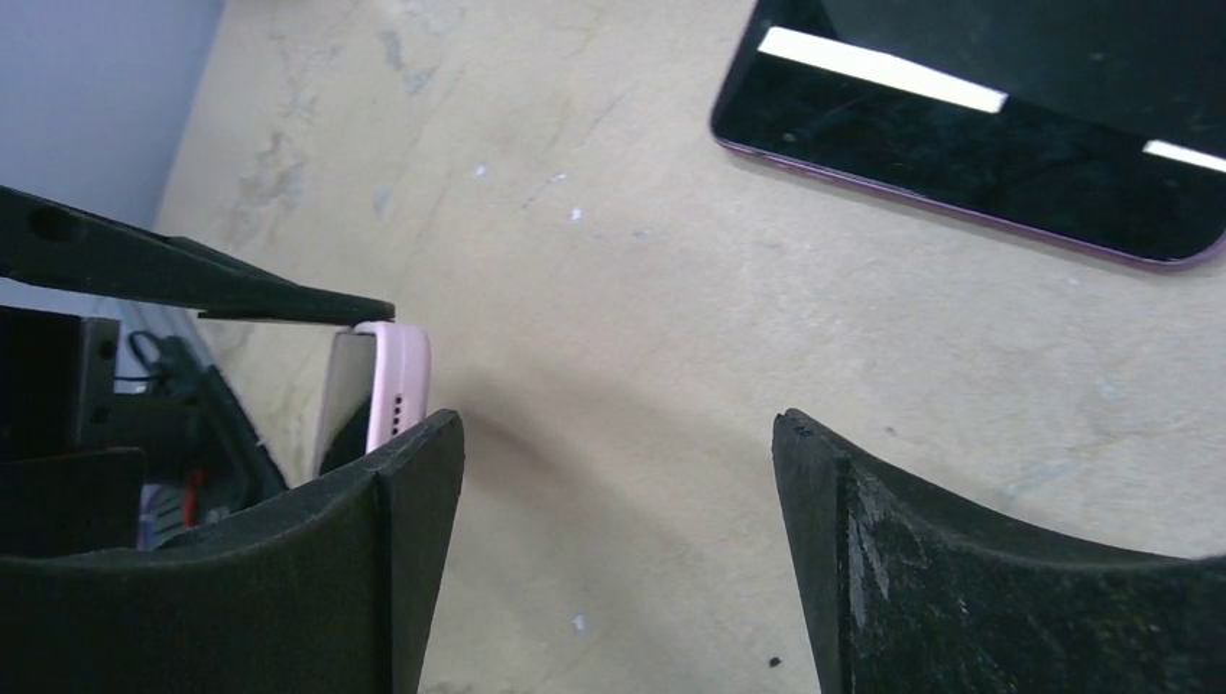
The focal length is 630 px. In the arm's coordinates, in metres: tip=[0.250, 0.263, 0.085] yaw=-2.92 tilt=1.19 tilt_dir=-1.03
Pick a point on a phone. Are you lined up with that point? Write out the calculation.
Phone: at (376, 383)
Going straight down, the gripper lands at: (755, 435)
Gap right in the picture ≈ -0.034 m
Gap up in the picture ≈ 0.007 m
Picture right, in the arm's axes = (cos(yaw), sin(yaw)) = (cos(-2.92), sin(-2.92)) = (-0.976, -0.220)
Picture up, in the arm's axes = (-sin(yaw), cos(yaw)) = (0.220, -0.976)
Move = gap right × picture right + gap up × picture up = -0.034 × (-0.976, -0.220) + 0.007 × (0.220, -0.976) = (0.035, 0.001) m
Goal = tip + move = (0.250, 0.263) + (0.035, 0.001) = (0.285, 0.264) m
Distance to move = √(0.035² + 0.001²) = 0.035 m
Lined up (within 0.02 m)? 0.035 ≥ 0.02, so no
